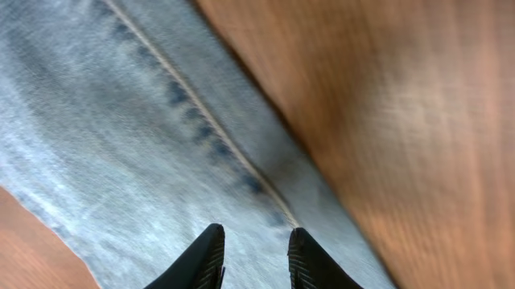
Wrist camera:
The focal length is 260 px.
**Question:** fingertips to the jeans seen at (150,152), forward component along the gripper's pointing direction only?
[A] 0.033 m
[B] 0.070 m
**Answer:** [A] 0.033 m

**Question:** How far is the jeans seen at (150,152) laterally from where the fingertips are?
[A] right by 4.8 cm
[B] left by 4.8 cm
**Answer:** [B] left by 4.8 cm

